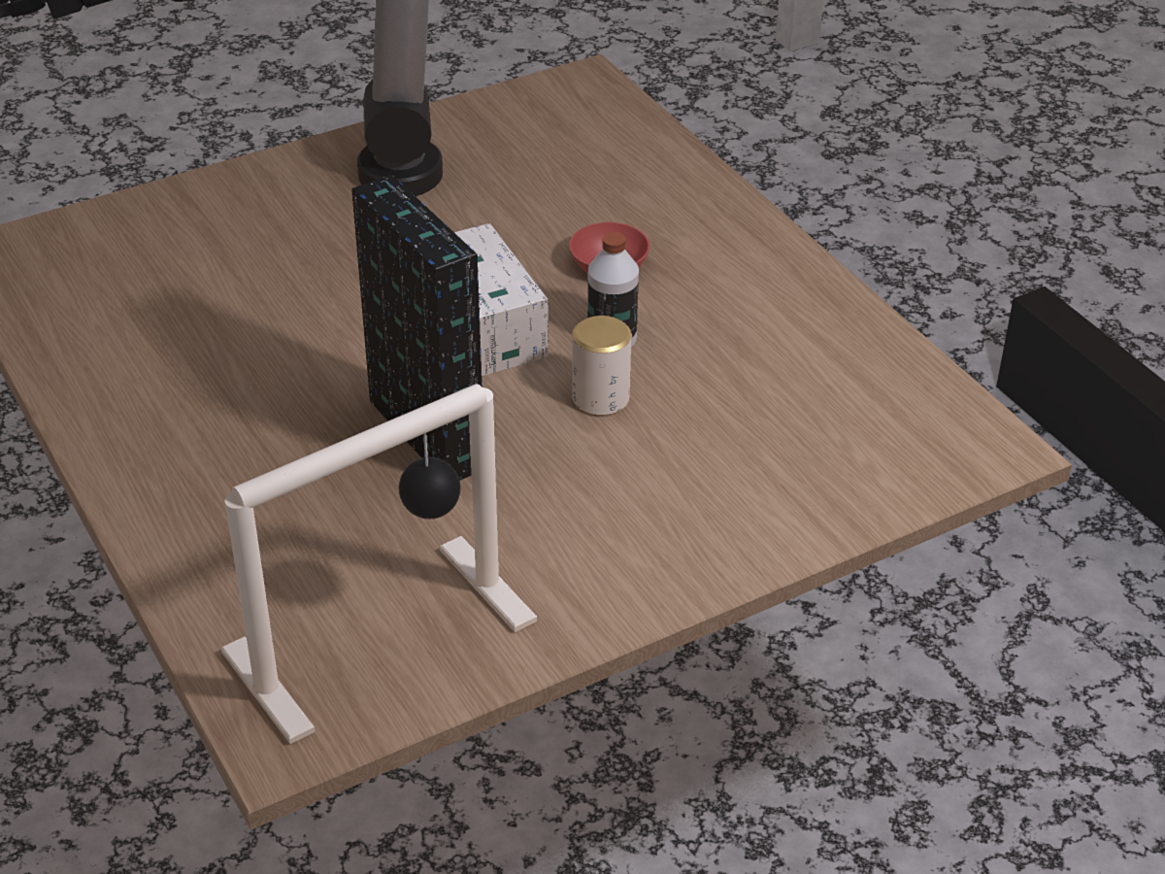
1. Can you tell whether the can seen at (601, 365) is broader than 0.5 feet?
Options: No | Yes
No
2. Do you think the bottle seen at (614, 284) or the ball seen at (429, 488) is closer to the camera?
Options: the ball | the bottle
the ball
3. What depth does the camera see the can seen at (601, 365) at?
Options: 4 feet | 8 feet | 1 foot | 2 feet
8 feet
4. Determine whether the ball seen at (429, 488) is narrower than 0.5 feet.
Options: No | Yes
Yes
